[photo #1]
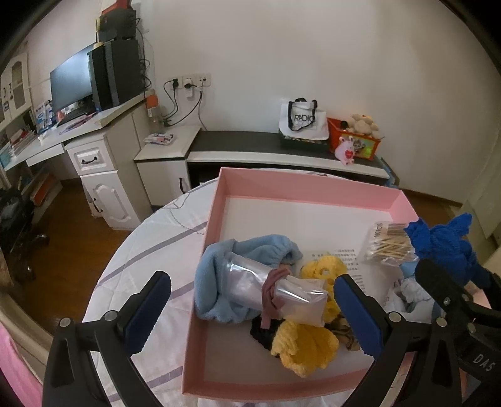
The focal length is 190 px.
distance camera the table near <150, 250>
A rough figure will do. 28 cm
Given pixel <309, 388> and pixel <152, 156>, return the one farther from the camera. pixel <152, 156>
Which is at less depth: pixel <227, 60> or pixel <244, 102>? pixel <227, 60>
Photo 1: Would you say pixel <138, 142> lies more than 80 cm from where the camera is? yes
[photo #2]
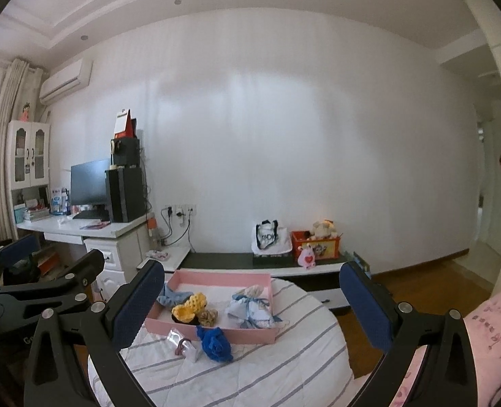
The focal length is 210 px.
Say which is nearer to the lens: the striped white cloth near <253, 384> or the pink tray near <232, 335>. the striped white cloth
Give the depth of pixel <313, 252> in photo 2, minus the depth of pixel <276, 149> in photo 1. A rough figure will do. 40 cm
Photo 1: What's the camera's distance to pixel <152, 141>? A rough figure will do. 102 cm
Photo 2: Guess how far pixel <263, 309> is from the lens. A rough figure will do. 40 cm
